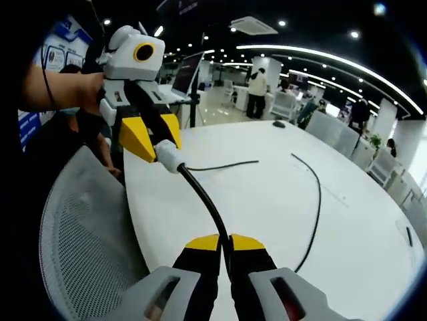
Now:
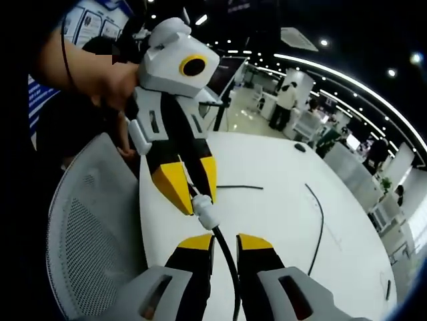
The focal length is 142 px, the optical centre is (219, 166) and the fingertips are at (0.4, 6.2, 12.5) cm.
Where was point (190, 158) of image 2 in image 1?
[151, 117]
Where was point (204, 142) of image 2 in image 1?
[164, 106]
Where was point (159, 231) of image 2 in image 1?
[151, 227]
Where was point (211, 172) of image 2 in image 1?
[172, 125]
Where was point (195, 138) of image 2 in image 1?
[154, 103]
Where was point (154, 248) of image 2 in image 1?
[149, 245]
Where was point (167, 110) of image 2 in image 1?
[129, 90]
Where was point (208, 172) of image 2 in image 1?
[169, 124]
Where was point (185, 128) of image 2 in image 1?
[145, 97]
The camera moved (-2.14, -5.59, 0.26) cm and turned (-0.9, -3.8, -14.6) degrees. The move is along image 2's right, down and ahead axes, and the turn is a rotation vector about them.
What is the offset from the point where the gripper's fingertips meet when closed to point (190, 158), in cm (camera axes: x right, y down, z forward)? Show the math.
Match in image 1: (151, 117)
Lens distortion: too large to triangulate
Depth: about 14.5 cm
Right of the camera = (x - centre x) * depth / focal length = (190 - 219) * 14.5 / 142 = -3.0 cm
Down from the camera = (y - centre y) * depth / focal length = (158 - 166) * 14.5 / 142 = -0.8 cm
From the fingertips = (right, down, depth) - fingertips = (-3.0, -0.8, 14.5) - (0.4, 6.2, 12.5) = (-3.4, -7.0, 2.0) cm
Would closing now pinch that exact spot? no
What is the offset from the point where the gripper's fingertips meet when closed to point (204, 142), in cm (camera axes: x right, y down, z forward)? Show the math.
Match in image 1: (164, 106)
Lens distortion: too large to triangulate
Depth: about 15.1 cm
Right of the camera = (x - centre x) * depth / focal length = (204 - 219) * 15.1 / 142 = -1.6 cm
Down from the camera = (y - centre y) * depth / focal length = (142 - 166) * 15.1 / 142 = -2.6 cm
From the fingertips = (right, down, depth) - fingertips = (-1.6, -2.6, 15.1) - (0.4, 6.2, 12.5) = (-2.0, -8.8, 2.6) cm
Would closing now pinch that exact spot? no
